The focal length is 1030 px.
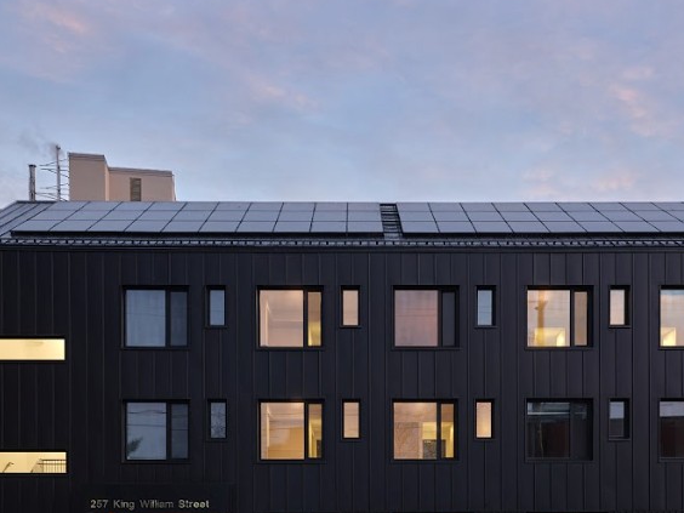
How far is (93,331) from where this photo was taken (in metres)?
31.0

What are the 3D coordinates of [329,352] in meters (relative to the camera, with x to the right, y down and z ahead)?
(-0.38, 2.91, 31.19)

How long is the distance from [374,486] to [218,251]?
8473 mm

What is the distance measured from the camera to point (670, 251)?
31.3 meters

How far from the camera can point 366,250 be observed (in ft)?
103

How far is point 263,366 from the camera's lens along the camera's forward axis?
31154mm

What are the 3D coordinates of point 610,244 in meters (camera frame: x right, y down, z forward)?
(8.28, -0.37, 31.49)

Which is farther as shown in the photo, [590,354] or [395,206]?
[395,206]

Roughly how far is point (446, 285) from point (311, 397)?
5.34 m

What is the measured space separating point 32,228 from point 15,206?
5.77 m

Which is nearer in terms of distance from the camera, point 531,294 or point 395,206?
point 531,294

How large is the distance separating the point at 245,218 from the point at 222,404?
22.9 ft

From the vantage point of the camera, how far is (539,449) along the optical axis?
1222 inches

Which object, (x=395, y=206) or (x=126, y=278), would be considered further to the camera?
(x=395, y=206)

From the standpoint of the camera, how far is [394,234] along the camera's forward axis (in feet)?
109

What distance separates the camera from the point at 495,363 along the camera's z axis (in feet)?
102

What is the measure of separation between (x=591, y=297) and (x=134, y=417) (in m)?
14.4

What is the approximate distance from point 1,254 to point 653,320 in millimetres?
19730

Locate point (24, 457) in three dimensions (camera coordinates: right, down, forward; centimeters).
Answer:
(-937, 596, 3070)

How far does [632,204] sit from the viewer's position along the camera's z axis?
1507 inches

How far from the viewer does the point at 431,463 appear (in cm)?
3080
